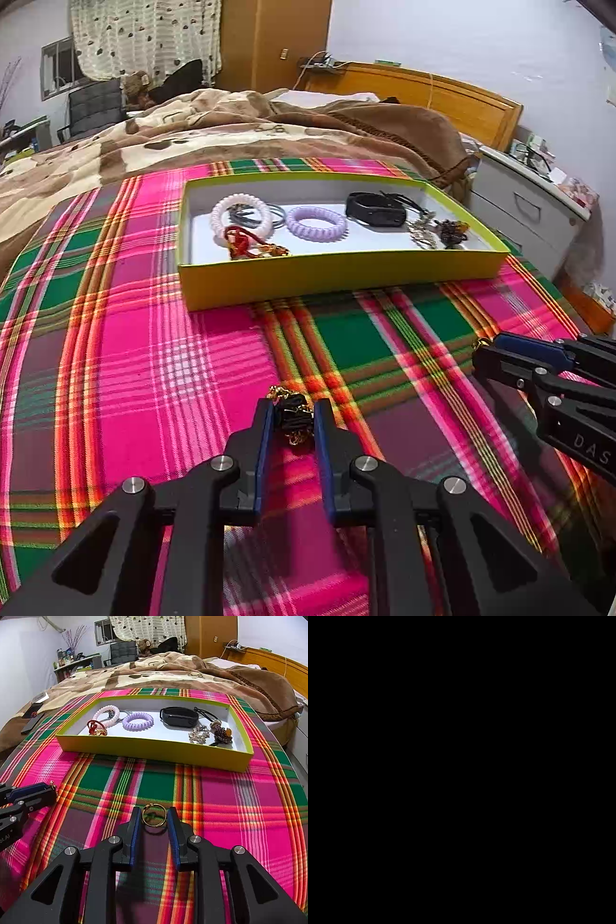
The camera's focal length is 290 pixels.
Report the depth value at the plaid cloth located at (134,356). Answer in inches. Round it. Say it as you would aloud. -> six inches
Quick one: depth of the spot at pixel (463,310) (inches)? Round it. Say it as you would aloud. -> eight inches
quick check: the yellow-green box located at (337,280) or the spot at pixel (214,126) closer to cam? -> the yellow-green box located at (337,280)
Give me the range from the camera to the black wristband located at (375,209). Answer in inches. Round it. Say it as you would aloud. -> ten inches
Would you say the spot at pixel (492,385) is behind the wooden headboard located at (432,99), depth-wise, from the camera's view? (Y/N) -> N
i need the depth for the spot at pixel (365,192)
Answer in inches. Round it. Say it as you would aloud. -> twelve inches
